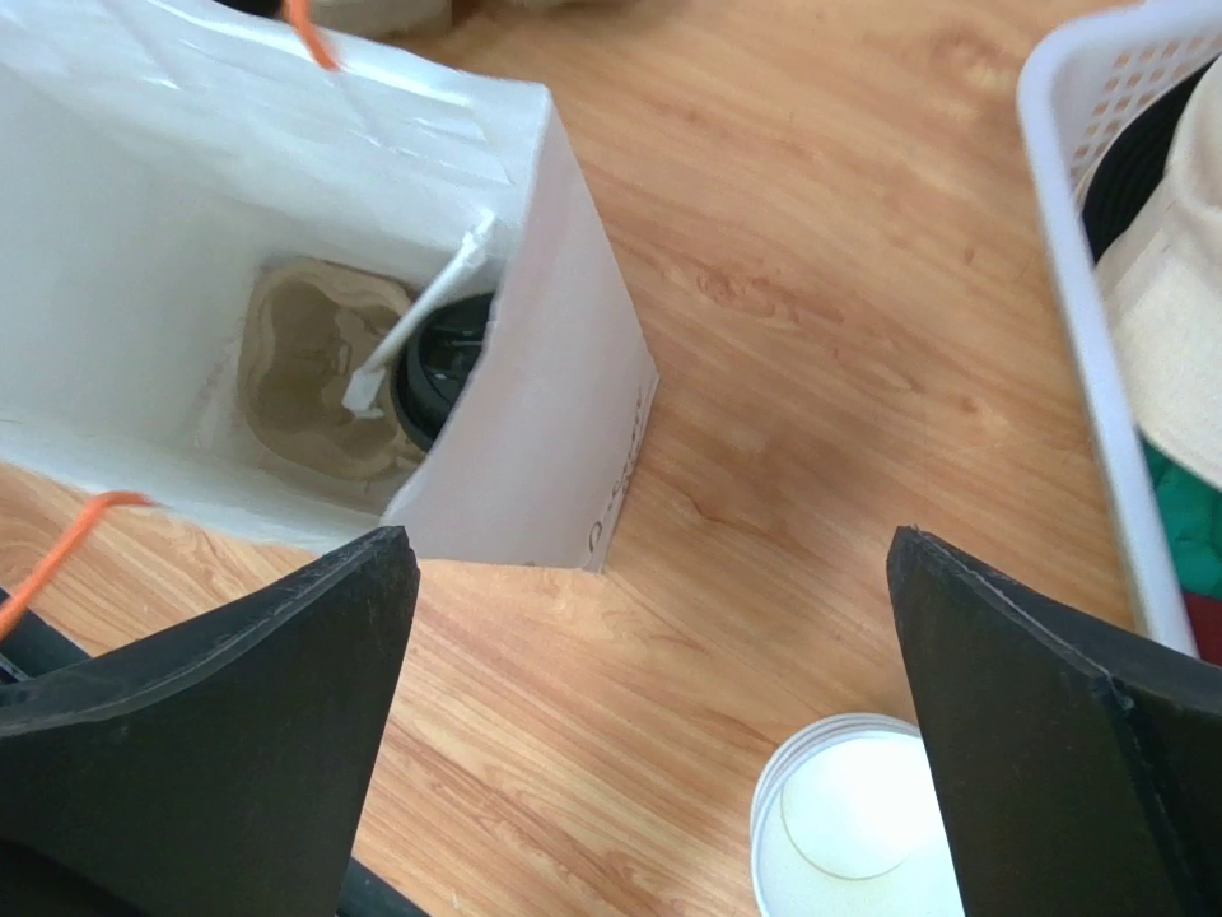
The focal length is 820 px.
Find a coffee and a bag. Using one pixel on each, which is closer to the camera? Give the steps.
Coffee: pixel (446, 359), depth ≈ 33.2 cm
Bag: pixel (556, 382), depth ≈ 24.7 cm
Compare the depths: 24.7 < 33.2
Closer: bag
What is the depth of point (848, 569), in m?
0.423
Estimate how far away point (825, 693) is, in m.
0.414
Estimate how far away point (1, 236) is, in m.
0.283
